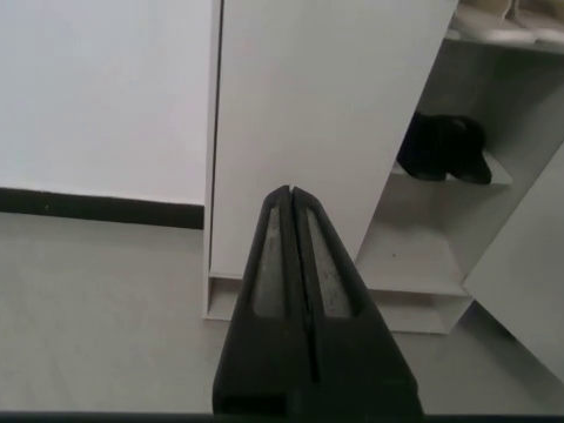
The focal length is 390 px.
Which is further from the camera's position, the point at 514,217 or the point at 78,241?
the point at 78,241

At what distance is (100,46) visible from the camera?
615 millimetres

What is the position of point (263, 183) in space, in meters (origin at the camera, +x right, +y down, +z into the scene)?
(-0.025, -0.036, 0.498)

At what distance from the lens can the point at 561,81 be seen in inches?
21.42

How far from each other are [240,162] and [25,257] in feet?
1.808

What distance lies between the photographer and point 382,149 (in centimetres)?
48.9

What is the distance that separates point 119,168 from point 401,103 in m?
0.559

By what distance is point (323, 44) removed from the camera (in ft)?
1.300

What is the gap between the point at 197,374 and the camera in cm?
62.8

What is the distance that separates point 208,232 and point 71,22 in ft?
1.332

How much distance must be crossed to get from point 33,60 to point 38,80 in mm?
34

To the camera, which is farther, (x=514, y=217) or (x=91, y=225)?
(x=91, y=225)

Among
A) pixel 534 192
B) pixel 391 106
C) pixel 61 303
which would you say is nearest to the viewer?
pixel 391 106

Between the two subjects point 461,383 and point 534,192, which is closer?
point 534,192

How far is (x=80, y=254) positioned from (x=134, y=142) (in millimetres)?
258

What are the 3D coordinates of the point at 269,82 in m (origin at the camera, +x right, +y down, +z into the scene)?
(-0.014, -0.138, 0.414)

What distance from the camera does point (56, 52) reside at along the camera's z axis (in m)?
0.615

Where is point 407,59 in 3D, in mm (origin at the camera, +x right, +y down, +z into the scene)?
(133, -162, 418)

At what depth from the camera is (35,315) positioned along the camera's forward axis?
650 millimetres

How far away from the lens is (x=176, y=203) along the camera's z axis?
0.811 m

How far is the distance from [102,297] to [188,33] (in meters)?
0.495

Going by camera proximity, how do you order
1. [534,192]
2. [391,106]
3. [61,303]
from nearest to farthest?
[391,106] < [534,192] < [61,303]

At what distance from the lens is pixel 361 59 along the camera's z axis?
0.412 metres
